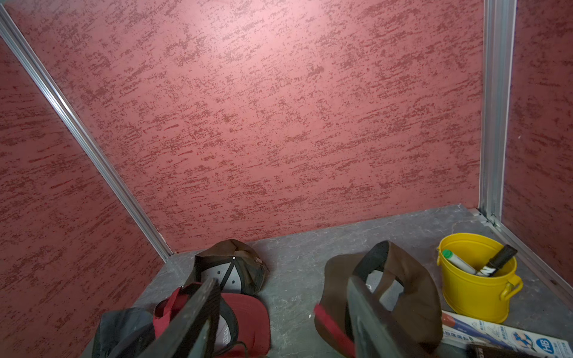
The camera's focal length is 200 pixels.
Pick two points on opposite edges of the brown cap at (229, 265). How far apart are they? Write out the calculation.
Actual size ≈ 21.0 cm
Edges: (194, 259), (267, 273)
Size in pixels = √((267 − 194)² + (273 − 259)²) = 74 px
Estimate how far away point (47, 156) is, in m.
0.643
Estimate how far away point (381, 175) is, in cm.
59.0
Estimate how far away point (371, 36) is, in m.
0.458
